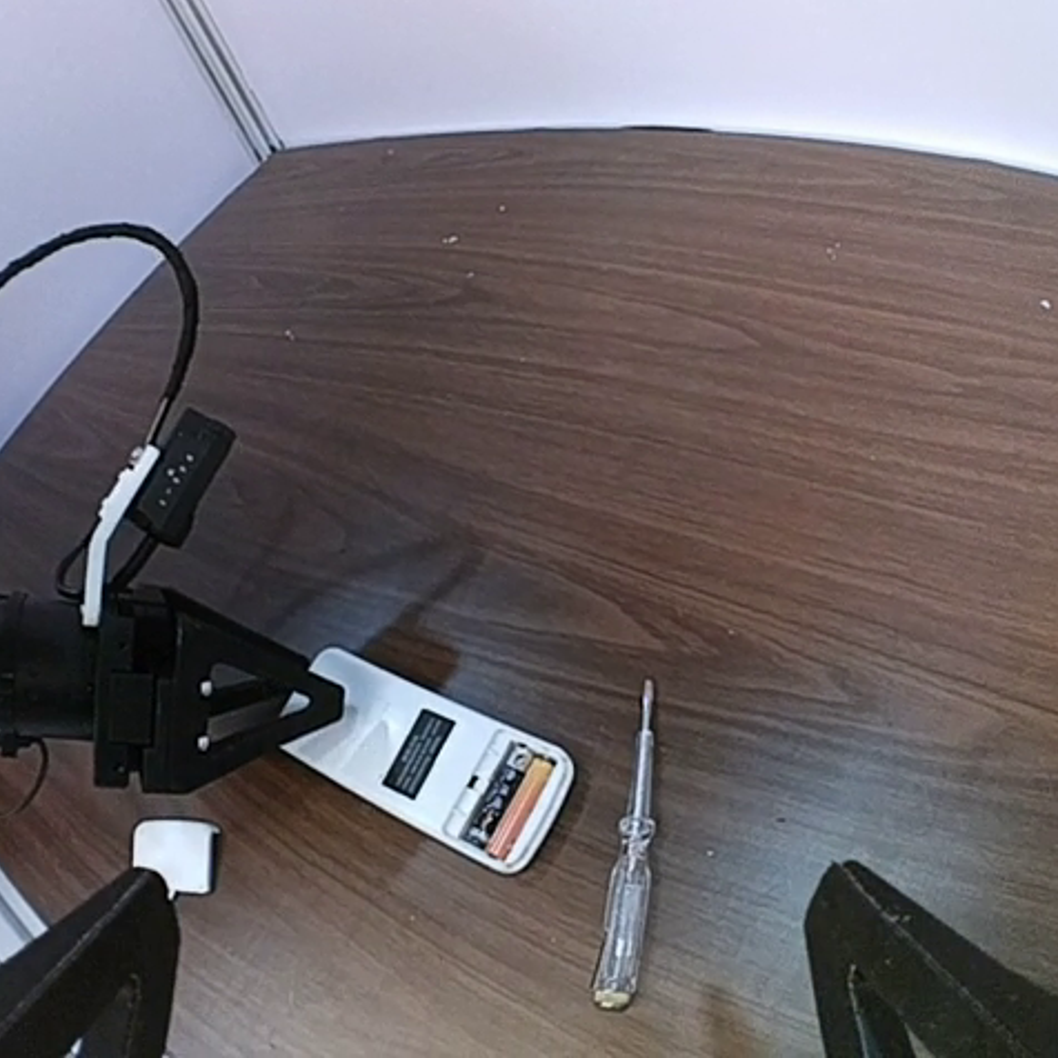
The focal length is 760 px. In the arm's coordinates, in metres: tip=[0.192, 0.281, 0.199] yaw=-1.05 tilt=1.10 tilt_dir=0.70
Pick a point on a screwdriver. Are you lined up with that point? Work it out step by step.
Screwdriver: pixel (627, 907)
Going straight down, the gripper lands at: (667, 971)
Gap right in the image ≈ -0.012 m
Gap up in the image ≈ 0.025 m
Image right, in the arm's axes = (cos(yaw), sin(yaw)) = (cos(-1.05), sin(-1.05)) = (0.498, -0.867)
Image up, in the arm's axes = (-sin(yaw), cos(yaw)) = (0.867, 0.498)
Move = gap right * image right + gap up * image up = -0.012 * (0.498, -0.867) + 0.025 * (0.867, 0.498) = (0.016, 0.023) m
Target = tip + move = (0.192, 0.281) + (0.016, 0.023) = (0.208, 0.304) m
Distance to move = sqrt(0.016^2 + 0.023^2) = 0.028 m
Lined up (within 0.02 m)? 0.028 >= 0.02, so no
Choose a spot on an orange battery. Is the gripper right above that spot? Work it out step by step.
Orange battery: pixel (543, 767)
Going straight down, the gripper lands at: (667, 971)
Gap right in the image ≈ -0.039 m
Gap up in the image ≈ 0.082 m
Image right, in the arm's axes = (cos(yaw), sin(yaw)) = (cos(-1.05), sin(-1.05)) = (0.498, -0.867)
Image up, in the arm's axes = (-sin(yaw), cos(yaw)) = (0.867, 0.498)
Move = gap right * image right + gap up * image up = -0.039 * (0.498, -0.867) + 0.082 * (0.867, 0.498) = (0.052, 0.075) m
Target = tip + move = (0.192, 0.281) + (0.052, 0.075) = (0.244, 0.356) m
Distance to move = sqrt(0.052^2 + 0.075^2) = 0.091 m
Lined up (within 0.02 m)? 0.091 >= 0.02, so no
